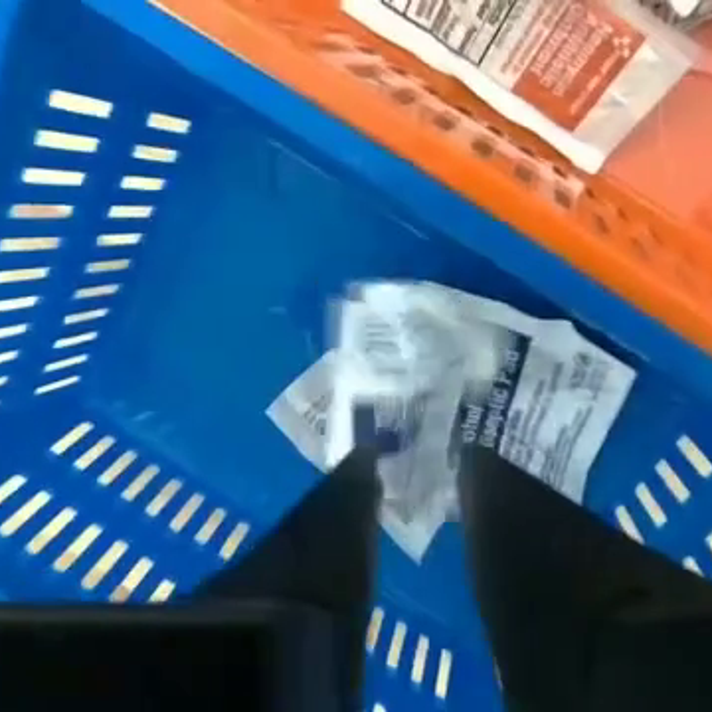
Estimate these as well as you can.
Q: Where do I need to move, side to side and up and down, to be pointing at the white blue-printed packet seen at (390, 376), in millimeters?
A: 2 millimetres to the left, then 1 millimetre up
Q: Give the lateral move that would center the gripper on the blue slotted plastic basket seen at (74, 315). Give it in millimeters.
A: 74 millimetres to the left
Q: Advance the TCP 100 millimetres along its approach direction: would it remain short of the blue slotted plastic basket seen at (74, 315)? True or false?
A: false
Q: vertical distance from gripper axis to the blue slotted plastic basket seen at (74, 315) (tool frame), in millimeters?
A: 14 millimetres up
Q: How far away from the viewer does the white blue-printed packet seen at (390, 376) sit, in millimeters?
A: approximately 145 millimetres
